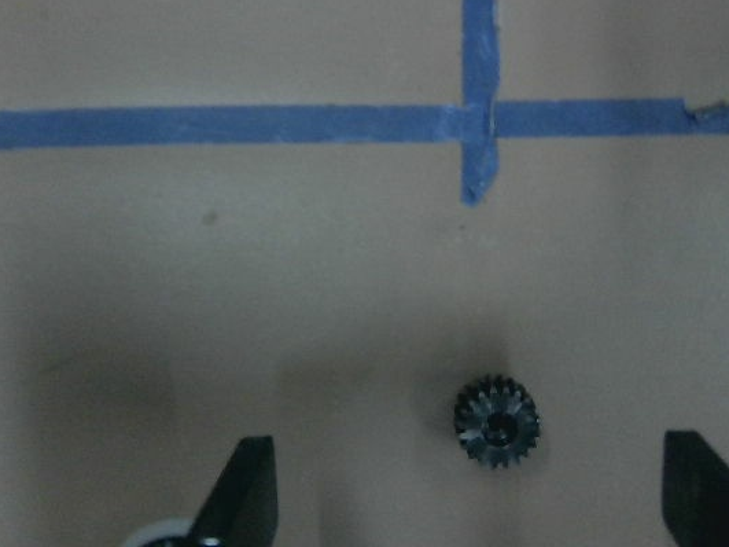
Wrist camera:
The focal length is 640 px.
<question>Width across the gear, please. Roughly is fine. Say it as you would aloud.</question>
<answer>Twenty-one millimetres</answer>
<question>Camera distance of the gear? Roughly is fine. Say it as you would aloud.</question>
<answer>One hundred sixty-five millimetres</answer>
